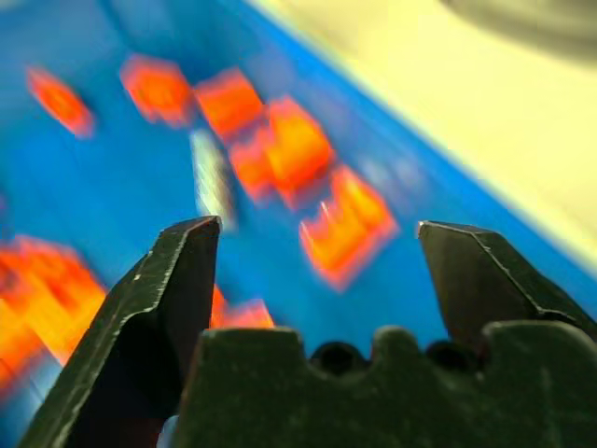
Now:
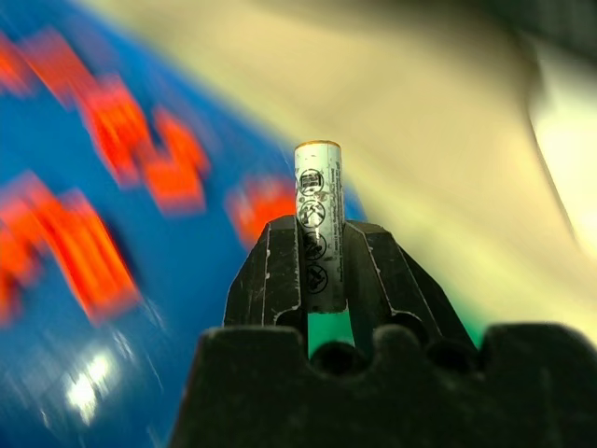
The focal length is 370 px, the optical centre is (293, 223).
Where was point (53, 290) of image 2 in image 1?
hidden
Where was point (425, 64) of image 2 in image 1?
out of view
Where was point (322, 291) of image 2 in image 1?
moved
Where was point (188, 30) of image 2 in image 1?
[398, 56]
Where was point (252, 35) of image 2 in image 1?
[478, 67]
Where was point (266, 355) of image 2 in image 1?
on the gripper
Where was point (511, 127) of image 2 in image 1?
out of view
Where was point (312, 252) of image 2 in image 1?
moved
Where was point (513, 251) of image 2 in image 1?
out of view
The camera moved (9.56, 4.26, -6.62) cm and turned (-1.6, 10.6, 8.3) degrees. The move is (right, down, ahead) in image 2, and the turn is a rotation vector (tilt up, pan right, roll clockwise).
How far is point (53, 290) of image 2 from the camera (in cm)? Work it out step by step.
In image 1: hidden, so can't triangulate
Estimated depth: about 21.1 cm
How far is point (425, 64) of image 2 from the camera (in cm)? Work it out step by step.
In image 1: out of view, so can't triangulate
Estimated depth: about 33.2 cm
